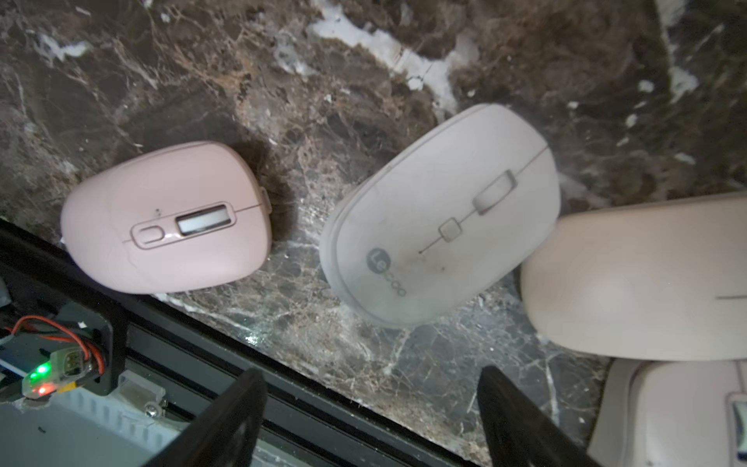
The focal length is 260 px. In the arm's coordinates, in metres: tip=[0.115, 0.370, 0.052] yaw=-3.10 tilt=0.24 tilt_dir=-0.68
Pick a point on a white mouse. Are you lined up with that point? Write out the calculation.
White mouse: at (440, 218)
Spot straight below the gripper: (388, 311)
Error right in the image ≈ 0.020 m
Error up in the image ≈ 0.054 m
Image right, in the arm's axes = (cos(yaw), sin(yaw)) = (cos(-3.10), sin(-3.10)) = (-0.999, -0.042)
Image up, in the arm's axes = (-sin(yaw), cos(yaw)) = (0.042, -0.999)
Move = error right × image right + error up × image up = 0.020 × (-0.999, -0.042) + 0.054 × (0.042, -0.999) = (-0.018, -0.055) m
Goal = tip + move = (0.115, 0.370) + (-0.018, -0.055) = (0.097, 0.315) m
Distance to move = √((-0.018)² + (-0.055)²) = 0.058 m
Lined up (within 0.02 m)? 0.058 ≥ 0.02, so no
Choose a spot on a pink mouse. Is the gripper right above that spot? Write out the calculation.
Pink mouse: at (166, 218)
Spot straight below the gripper: (388, 311)
Error right in the image ≈ -0.085 m
Error up in the image ≈ 0.051 m
Image right, in the arm's axes = (cos(yaw), sin(yaw)) = (cos(-3.10), sin(-3.10)) = (-0.999, -0.042)
Image up, in the arm's axes = (-sin(yaw), cos(yaw)) = (0.042, -0.999)
Move = error right × image right + error up × image up = -0.085 × (-0.999, -0.042) + 0.051 × (0.042, -0.999) = (0.087, -0.047) m
Goal = tip + move = (0.115, 0.370) + (0.087, -0.047) = (0.202, 0.323) m
Distance to move = √(0.087² + (-0.047)²) = 0.099 m
Lined up (within 0.02 m)? 0.099 ≥ 0.02, so no
